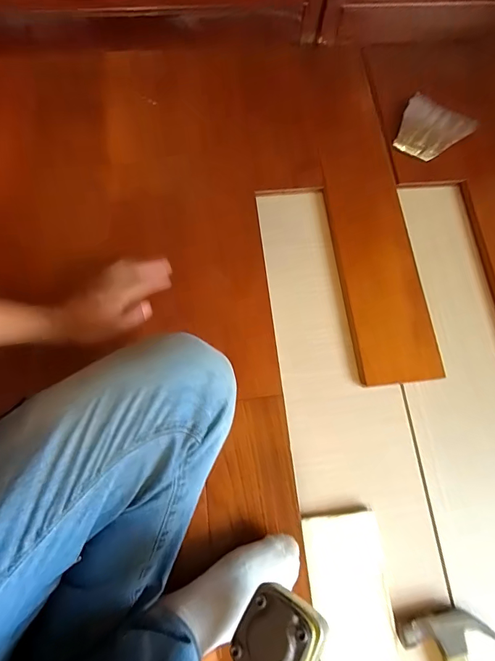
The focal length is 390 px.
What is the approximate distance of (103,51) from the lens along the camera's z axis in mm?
718

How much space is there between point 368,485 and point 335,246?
1.241ft

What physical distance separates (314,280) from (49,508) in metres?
0.47

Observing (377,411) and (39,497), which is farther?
(377,411)

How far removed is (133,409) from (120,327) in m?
0.20

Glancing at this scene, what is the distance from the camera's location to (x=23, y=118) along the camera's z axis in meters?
0.69

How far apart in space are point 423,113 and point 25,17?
69.6 centimetres

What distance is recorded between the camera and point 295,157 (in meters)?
0.67

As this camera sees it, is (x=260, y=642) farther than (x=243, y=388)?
No

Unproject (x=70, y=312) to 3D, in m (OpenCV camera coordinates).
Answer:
(-0.225, -0.022, 0.494)

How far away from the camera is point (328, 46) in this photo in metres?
0.73

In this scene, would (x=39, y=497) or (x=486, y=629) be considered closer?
(x=39, y=497)

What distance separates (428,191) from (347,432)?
446 millimetres

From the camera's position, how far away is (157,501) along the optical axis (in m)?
0.38

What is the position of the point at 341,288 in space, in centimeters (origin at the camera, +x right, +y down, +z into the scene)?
(15.3, -6.8, 63.8)

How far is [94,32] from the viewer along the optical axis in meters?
0.69

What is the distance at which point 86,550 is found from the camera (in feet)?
1.24

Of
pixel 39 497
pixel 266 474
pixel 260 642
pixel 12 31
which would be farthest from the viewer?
pixel 12 31

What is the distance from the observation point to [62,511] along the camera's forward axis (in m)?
0.33

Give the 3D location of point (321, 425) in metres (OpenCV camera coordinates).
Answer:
(0.109, 0.139, 0.570)

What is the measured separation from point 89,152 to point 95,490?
2.035 ft

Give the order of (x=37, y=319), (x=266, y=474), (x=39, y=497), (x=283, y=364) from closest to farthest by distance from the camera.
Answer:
(x=39, y=497)
(x=37, y=319)
(x=266, y=474)
(x=283, y=364)

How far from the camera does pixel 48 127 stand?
0.71 m
